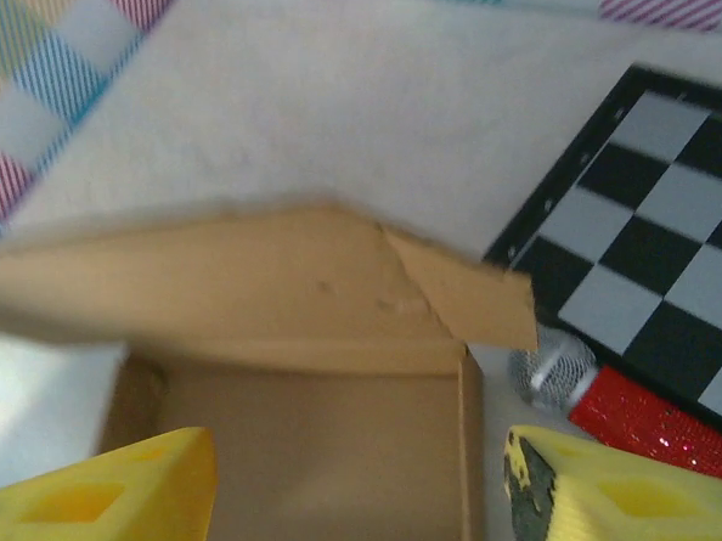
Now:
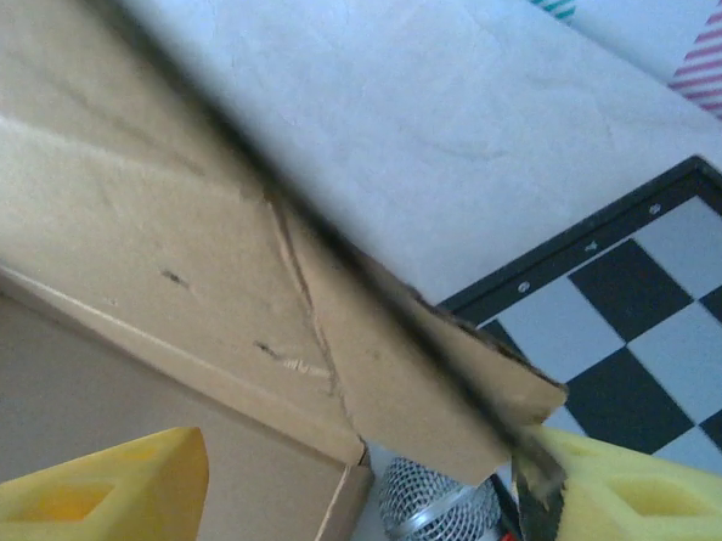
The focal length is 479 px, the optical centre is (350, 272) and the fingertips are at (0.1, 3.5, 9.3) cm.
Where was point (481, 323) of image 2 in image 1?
[528, 242]
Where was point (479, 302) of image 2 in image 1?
[522, 227]
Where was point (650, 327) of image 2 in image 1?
[647, 194]
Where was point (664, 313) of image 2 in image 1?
[652, 180]
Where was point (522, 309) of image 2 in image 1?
[553, 219]
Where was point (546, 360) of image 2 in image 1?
[584, 246]
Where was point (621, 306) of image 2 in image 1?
[621, 188]
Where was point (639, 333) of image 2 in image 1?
[640, 201]
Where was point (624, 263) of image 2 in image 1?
[611, 159]
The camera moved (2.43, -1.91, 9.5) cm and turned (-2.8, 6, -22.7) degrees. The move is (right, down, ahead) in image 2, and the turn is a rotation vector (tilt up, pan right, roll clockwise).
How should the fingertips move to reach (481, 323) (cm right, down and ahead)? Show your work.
In image 1: (528, 242)
Lens distortion: small
With the camera's turn undone = (528, 242) rotated by (2.8, -6, 22.7) degrees = (477, 280)
Disparity in y = 280 - 323 = -43 px
Pixels from centre = 280 - 272 = 8 px
Depth = (focal length · move down - pixels from centre · move ahead) / disparity = (479 · (-1.91) - 8 · 9.5) / (-43) = (-914.89 - 76) / (-43) = -990.89 / (-43) = 23.0 cm
Right of the camera = (x - centre x) · depth / focal length = (481 - 350) · 23.0 / 479 = 6.3 cm
Down from the camera = (y - centre y) · depth / focal length = (323 - 272) · 23.0 / 479 = 2.4 cm
Offset = (right, down, depth) - fingertips = (6.3, 2.4, 23.0) - (0.1, 3.5, 9.3) = (6.2, -1.1, 13.7) cm
Between the fingers? no
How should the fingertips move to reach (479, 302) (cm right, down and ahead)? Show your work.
In image 1: (522, 227)
Lens distortion: small
With the camera's turn undone = (522, 227) rotated by (2.8, -6, 22.7) degrees = (477, 264)
Disparity in y = 264 - 302 = -38 px
Pixels from centre = 264 - 272 = -8 px
Depth = (focal length · move down - pixels from centre · move ahead) / disparity = (479 · (-1.91) - (-8) · 9.5) / (-38) = (-914.89 - (-76)) / (-38) = -838.89 / (-38) = 22.1 cm
Right of the camera = (x - centre x) · depth / focal length = (479 - 350) · 22.1 / 479 = 6.0 cm
Down from the camera = (y - centre y) · depth / focal length = (302 - 272) · 22.1 / 479 = 1.4 cm
Offset = (right, down, depth) - fingertips = (6.0, 1.4, 22.1) - (0.1, 3.5, 9.3) = (5.9, -2.1, 12.8) cm
Between the fingers? no
